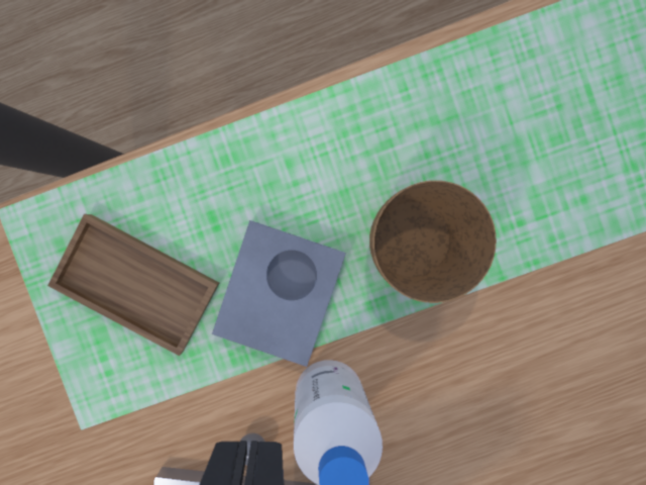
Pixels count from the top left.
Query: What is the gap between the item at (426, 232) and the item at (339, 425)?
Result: 8.3 cm
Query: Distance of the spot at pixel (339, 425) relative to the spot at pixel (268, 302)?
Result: 12.0 cm
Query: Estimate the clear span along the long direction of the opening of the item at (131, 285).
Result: 12.1 cm
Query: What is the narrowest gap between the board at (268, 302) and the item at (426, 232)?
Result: 2.1 cm
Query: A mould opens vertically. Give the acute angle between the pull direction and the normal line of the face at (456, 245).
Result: 71°
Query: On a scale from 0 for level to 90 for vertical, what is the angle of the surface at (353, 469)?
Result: 0°
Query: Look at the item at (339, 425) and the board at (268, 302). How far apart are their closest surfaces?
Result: 0.6 cm
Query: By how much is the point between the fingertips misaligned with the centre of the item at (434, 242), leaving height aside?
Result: 12.2 cm
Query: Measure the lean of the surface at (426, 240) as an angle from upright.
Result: 90°
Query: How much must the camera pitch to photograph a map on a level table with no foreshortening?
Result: 4°
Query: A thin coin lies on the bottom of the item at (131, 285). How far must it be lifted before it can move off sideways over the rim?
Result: 0.8 cm
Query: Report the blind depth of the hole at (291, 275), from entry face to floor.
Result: 1.6 cm
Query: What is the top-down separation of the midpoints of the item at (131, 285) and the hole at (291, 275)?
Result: 14.1 cm
